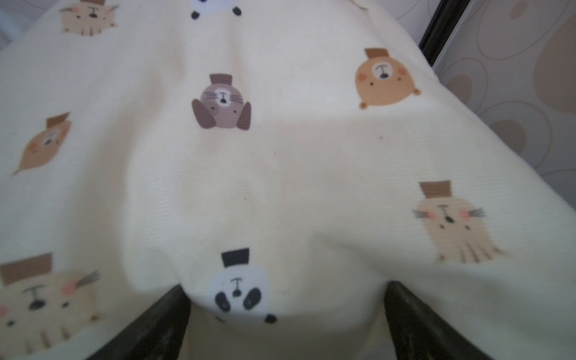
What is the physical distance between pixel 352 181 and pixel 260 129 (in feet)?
0.162

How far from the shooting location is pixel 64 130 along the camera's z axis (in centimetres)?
9.4

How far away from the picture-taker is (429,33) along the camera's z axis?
372 millimetres

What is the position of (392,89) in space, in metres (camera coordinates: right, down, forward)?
(0.055, -0.042, 0.103)

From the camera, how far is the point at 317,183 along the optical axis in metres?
0.092

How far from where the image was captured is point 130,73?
0.333 ft

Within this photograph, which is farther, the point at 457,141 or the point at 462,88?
the point at 462,88

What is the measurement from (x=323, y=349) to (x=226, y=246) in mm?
60

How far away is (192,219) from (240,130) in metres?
0.044

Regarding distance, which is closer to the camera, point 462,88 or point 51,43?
point 51,43

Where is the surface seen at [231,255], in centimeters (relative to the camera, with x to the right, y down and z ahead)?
(-2.3, 3.0, 8.4)

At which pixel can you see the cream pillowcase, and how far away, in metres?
(280, 156), 0.096 metres

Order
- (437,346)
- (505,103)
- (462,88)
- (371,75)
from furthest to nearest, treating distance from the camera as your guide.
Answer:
(462,88), (505,103), (371,75), (437,346)

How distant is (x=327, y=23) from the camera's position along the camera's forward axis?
11.5 centimetres

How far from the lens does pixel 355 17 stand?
120 millimetres

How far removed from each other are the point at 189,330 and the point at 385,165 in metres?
0.112

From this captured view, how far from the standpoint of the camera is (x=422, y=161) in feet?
0.304

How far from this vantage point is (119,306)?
7.9 cm
